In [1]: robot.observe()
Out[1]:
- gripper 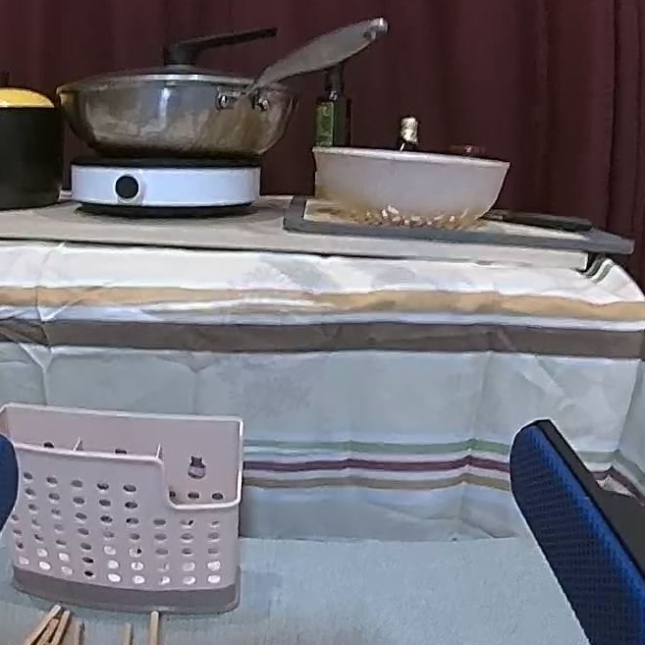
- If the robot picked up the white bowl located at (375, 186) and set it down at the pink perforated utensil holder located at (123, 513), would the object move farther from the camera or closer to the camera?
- Closer
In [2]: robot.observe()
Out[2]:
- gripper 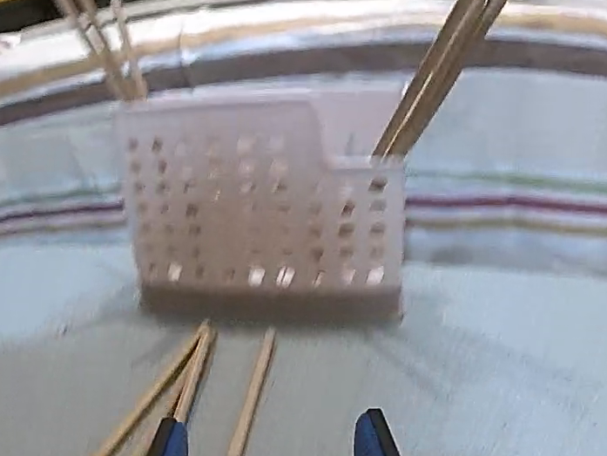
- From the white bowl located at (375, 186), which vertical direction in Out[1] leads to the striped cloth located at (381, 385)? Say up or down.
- Down
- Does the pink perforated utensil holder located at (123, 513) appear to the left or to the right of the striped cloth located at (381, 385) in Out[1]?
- Left
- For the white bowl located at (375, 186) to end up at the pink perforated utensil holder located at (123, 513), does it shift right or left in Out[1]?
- Left
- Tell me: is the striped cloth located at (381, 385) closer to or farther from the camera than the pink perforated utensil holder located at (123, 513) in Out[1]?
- Farther
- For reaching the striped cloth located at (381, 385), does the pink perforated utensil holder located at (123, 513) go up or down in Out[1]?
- Up
